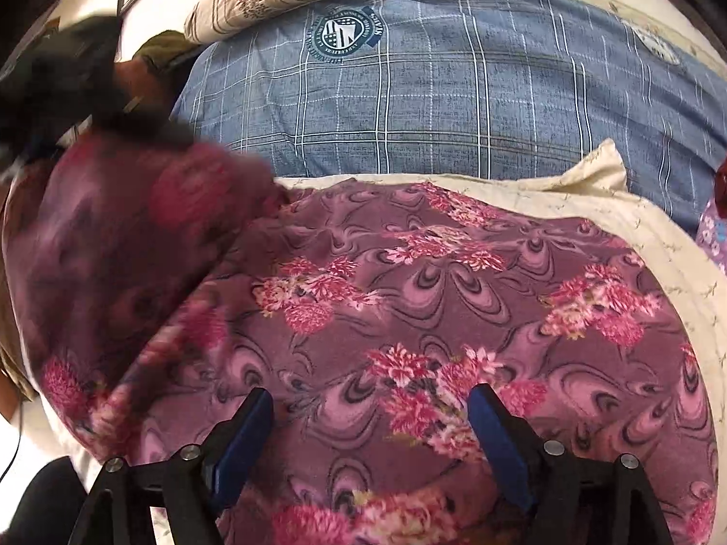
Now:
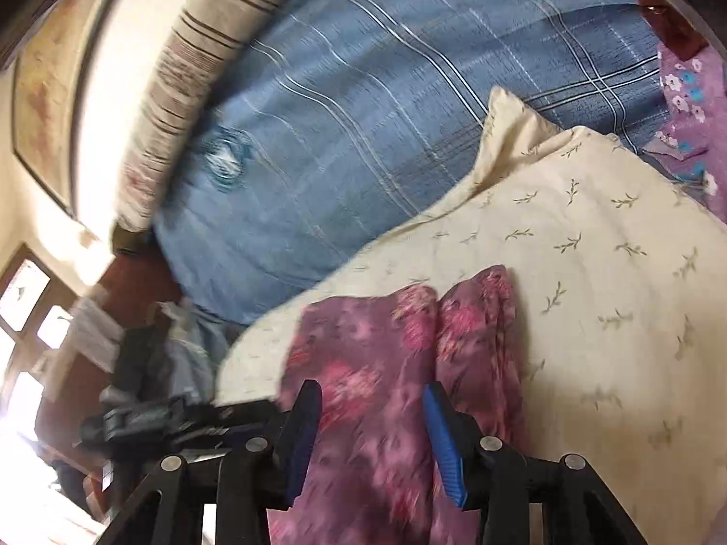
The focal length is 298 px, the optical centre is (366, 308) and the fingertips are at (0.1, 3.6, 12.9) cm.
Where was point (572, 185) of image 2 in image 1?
[635, 221]
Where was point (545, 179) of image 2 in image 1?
[616, 209]
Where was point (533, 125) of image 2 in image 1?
[621, 177]
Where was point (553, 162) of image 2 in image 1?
[627, 205]
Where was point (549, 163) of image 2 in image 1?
[623, 204]
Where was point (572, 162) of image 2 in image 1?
[641, 211]
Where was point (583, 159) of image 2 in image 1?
[649, 214]
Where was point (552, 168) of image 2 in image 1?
[625, 207]
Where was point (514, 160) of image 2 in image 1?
[591, 189]
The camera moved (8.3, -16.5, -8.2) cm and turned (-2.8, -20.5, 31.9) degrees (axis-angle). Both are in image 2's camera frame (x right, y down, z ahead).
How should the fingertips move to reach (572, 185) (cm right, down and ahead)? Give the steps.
In image 1: (635, 221)
Lens distortion: too large to triangulate
Estimated depth ~ 19.7 cm
Right of the camera ~ 18.0 cm
Down from the camera ~ -10.8 cm
Offset = (right, down, depth) - fingertips = (18.0, -10.8, 19.7) - (0.1, 3.6, 12.9) = (17.9, -14.4, 6.8) cm
Between the fingers? no
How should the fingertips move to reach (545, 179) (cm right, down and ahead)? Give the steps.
In image 1: (616, 209)
Lens distortion: too large to triangulate
Estimated depth ~ 22.6 cm
Right of the camera ~ 17.0 cm
Down from the camera ~ -12.3 cm
Offset = (right, down, depth) - fingertips = (17.0, -12.3, 22.6) - (0.1, 3.6, 12.9) = (16.9, -15.9, 9.7) cm
Between the fingers? no
